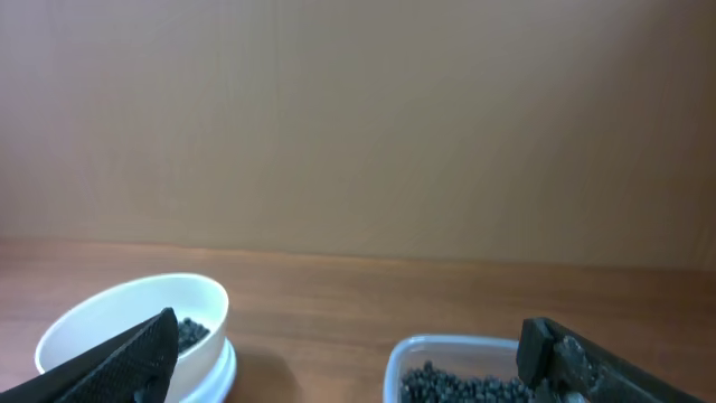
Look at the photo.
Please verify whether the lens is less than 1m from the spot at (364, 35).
yes

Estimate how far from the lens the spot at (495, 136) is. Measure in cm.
56.4cm

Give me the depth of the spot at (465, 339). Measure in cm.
36.5cm

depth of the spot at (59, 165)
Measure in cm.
70.3cm

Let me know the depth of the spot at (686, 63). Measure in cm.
49.3cm

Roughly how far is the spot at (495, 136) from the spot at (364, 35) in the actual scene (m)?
0.253m

